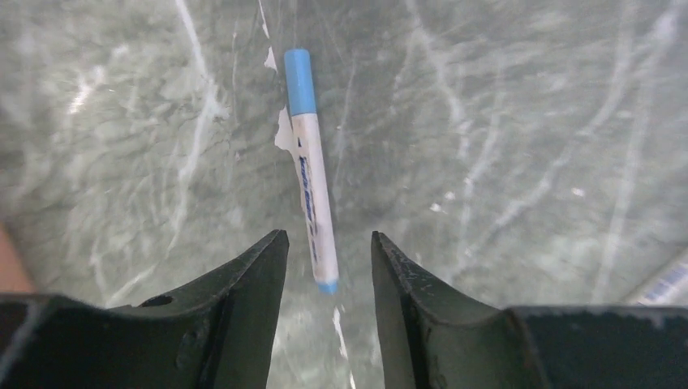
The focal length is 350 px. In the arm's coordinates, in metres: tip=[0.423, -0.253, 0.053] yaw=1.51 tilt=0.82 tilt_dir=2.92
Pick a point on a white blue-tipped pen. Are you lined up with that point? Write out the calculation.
White blue-tipped pen: pixel (297, 57)
Spot straight below the gripper: (320, 225)
Offset right in the picture: about -0.012 m
Offset up in the picture: about 0.082 m
Picture right, in the arm's axes = (cos(yaw), sin(yaw)) = (cos(1.51), sin(1.51)) = (0.061, 0.998)
Picture up, in the arm's axes = (-sin(yaw), cos(yaw)) = (-0.998, 0.061)
Move = offset right * picture right + offset up * picture up = -0.012 * (0.061, 0.998) + 0.082 * (-0.998, 0.061) = (-0.083, -0.007) m
New position = tip + move = (0.423, -0.253) + (-0.083, -0.007) = (0.340, -0.260) m
Distance to move = sqrt((-0.083)^2 + (-0.007)^2) = 0.083 m
Lined up (within 0.02 m)? 0.083 >= 0.02, so no
